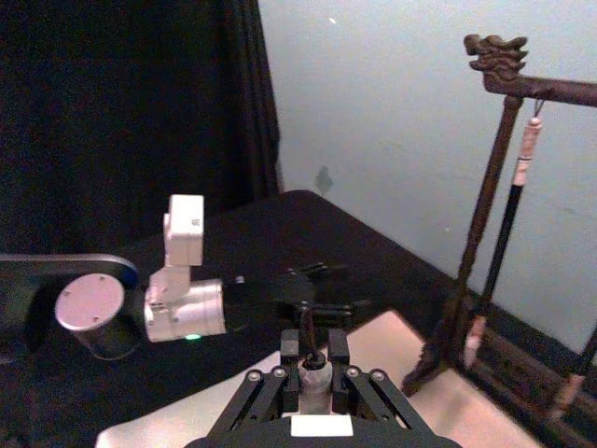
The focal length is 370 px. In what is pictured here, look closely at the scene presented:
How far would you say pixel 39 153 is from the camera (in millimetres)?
680

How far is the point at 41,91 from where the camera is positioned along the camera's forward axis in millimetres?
647

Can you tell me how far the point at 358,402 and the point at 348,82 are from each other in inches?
24.39

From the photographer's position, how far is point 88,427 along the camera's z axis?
1.353ft

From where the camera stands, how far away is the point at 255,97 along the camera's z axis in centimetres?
87.9

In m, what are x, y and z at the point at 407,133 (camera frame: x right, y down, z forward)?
(0.176, -0.144, 0.583)

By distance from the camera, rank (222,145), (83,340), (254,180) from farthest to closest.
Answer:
(254,180) > (222,145) > (83,340)

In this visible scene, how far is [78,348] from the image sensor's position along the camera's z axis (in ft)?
1.69

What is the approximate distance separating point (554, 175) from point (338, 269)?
26.9 cm

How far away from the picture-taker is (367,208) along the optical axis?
2.408 feet

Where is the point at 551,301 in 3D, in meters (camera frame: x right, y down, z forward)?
(0.328, 0.098, 0.467)

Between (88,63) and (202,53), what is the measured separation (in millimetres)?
231

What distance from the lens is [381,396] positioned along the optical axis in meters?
0.13

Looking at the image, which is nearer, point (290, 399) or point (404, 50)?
point (290, 399)

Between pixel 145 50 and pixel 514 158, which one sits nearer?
pixel 514 158

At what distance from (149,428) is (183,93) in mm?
655

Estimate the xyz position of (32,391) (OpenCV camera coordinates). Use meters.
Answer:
(-0.334, 0.211, 0.460)

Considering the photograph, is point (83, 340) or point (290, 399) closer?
point (290, 399)

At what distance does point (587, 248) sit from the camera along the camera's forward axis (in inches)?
16.19

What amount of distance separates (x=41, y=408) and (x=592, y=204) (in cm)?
67.5

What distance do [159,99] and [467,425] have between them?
77.8 cm

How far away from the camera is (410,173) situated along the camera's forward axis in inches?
23.80

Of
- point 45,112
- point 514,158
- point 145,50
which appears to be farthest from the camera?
point 145,50
